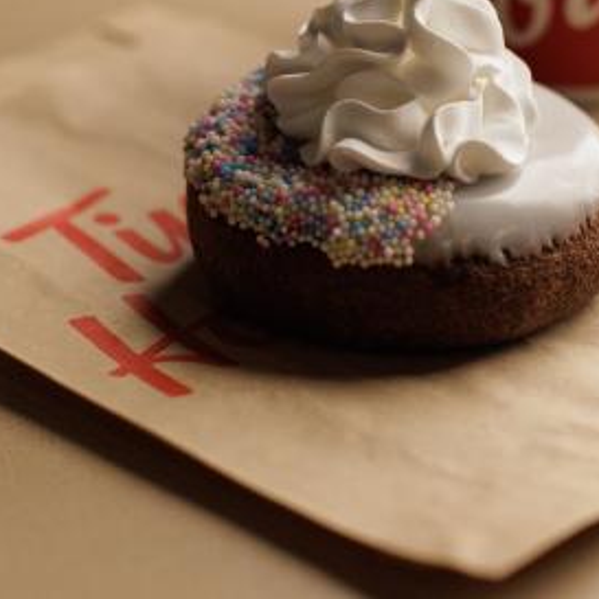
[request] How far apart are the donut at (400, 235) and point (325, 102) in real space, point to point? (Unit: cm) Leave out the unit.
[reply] 3.4
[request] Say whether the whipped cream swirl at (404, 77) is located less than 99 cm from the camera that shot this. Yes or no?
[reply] Yes.
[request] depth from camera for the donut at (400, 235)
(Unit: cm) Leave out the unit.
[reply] 42.4
